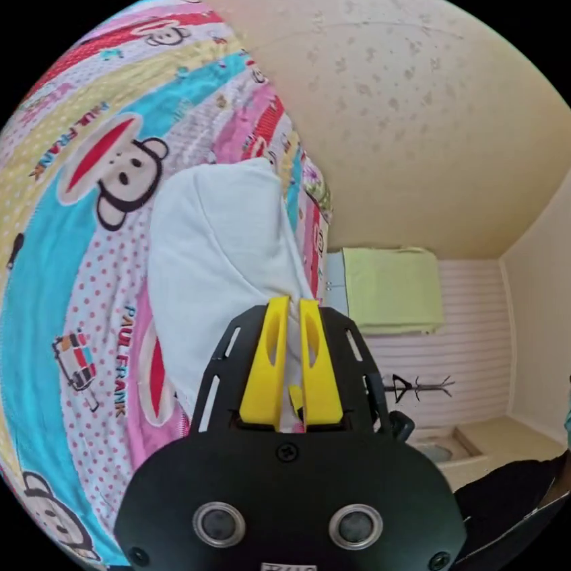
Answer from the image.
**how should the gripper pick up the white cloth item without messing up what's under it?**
pinch a loose edge and lift gently

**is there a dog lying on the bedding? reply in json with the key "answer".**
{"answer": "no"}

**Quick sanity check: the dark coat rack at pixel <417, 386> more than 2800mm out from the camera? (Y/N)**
N

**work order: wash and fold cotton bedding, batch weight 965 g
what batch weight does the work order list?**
965 g

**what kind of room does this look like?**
a bedroom

